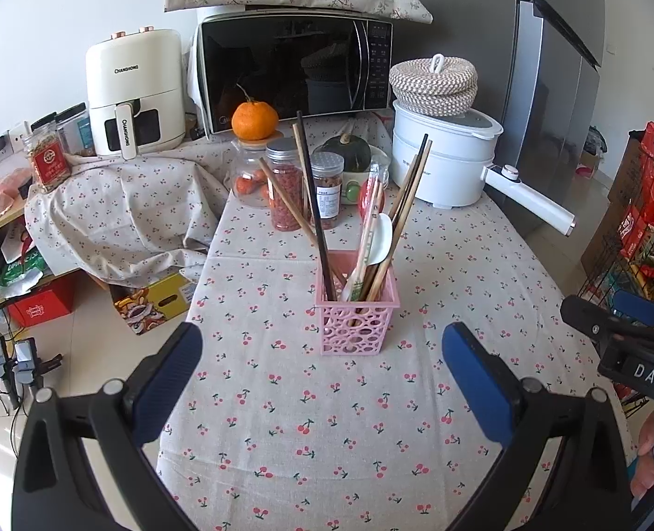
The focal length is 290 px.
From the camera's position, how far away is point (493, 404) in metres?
0.07

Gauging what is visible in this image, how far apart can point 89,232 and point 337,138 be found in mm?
582

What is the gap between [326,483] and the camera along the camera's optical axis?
0.701 feet

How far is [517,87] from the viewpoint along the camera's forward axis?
17.79 inches

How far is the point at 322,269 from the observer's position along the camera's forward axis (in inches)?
11.00

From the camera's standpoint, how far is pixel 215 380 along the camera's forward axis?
0.945ft

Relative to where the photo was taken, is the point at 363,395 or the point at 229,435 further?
the point at 363,395

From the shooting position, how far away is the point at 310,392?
28.7cm

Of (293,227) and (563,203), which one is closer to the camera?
(293,227)

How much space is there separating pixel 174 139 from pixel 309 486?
673 mm

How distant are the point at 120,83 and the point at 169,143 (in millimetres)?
190

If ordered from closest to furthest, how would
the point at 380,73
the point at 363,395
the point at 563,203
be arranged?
the point at 363,395 → the point at 380,73 → the point at 563,203

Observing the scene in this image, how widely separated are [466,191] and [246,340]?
47.4 cm

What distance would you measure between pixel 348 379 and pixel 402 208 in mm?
191

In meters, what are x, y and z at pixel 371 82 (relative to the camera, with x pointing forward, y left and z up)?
(0.584, -0.111, 0.439)

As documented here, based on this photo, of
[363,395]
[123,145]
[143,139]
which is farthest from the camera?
[143,139]

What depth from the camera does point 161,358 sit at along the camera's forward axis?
0.260 feet

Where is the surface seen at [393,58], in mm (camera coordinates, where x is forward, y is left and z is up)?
(729, -221, 660)

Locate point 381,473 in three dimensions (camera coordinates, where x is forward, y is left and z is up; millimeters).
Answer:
(220, -53, -203)

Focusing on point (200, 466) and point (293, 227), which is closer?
point (200, 466)

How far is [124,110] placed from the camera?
0.38 metres

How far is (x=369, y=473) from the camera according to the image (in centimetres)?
22.1

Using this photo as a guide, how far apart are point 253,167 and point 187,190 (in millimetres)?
191
